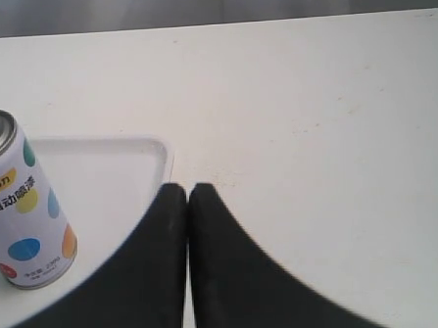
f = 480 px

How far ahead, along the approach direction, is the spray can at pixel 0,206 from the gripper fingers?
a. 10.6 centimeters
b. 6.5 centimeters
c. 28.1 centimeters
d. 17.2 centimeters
d.
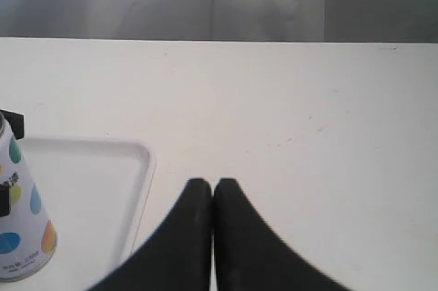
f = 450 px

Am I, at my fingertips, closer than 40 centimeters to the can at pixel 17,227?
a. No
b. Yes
b.
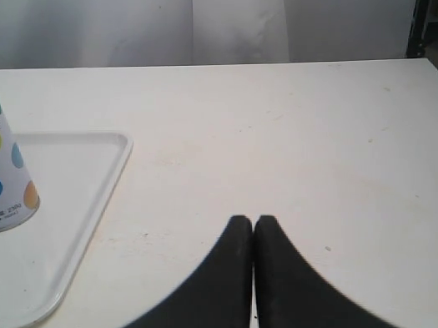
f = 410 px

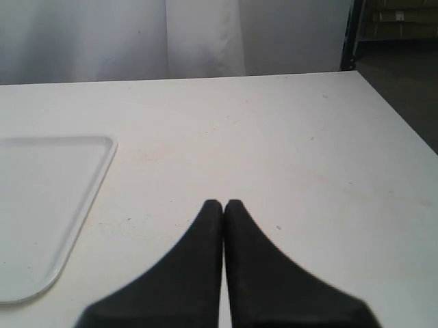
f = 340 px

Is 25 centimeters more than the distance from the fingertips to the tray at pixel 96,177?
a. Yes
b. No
b.
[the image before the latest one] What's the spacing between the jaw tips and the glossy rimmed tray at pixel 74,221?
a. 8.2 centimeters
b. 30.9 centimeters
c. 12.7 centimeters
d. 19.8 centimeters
b.
